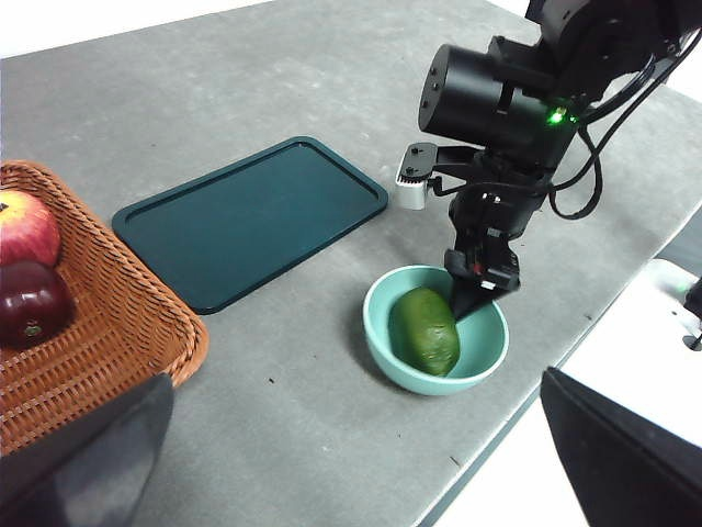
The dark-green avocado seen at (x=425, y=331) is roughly 1.8 in across.
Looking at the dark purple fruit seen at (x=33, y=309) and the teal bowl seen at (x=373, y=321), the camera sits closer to the dark purple fruit.
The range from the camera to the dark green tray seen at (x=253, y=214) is 21.4 in.
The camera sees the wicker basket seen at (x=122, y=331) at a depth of 16.3 in.
